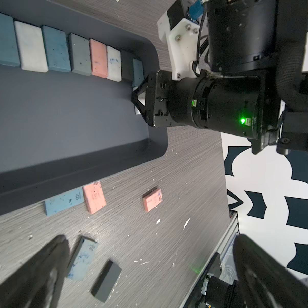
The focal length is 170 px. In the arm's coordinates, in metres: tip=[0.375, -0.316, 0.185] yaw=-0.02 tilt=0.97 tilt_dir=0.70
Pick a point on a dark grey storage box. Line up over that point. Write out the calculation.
Dark grey storage box: at (30, 192)
Going straight down, the gripper lands at: (49, 205)
Gap right in the image ≈ -0.021 m
Gap up in the image ≈ 0.017 m
Image right, in the arm's axes = (cos(yaw), sin(yaw)) = (cos(-0.02), sin(-0.02)) = (1.000, -0.020)
Image up, in the arm's axes = (-sin(yaw), cos(yaw)) = (0.020, 1.000)
Move = gap right * image right + gap up * image up = -0.021 * (1.000, -0.020) + 0.017 * (0.020, 1.000) = (-0.021, 0.017) m
Target = tip + move = (0.375, -0.316) + (-0.021, 0.017) = (0.354, -0.299) m
Distance to move = sqrt((-0.021)^2 + 0.017^2) = 0.027 m
Lined up before moving (within 0.02 m)? 0.027 >= 0.02, so no
